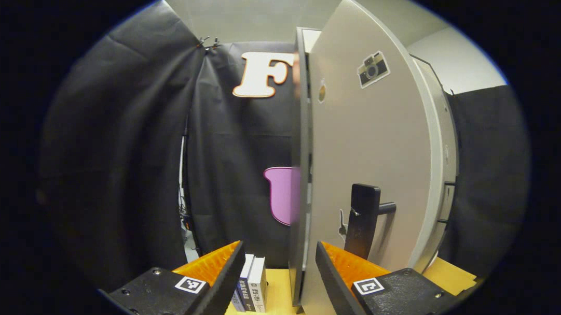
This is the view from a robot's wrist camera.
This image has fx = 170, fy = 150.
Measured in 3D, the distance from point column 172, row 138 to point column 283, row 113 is 0.448 m.
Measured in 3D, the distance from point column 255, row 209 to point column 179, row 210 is 0.339 m.
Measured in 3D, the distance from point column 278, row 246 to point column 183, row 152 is 0.636 m.
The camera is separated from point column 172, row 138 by 0.518 m.
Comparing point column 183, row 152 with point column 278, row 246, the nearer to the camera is point column 183, row 152.
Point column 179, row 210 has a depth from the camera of 0.585 m.
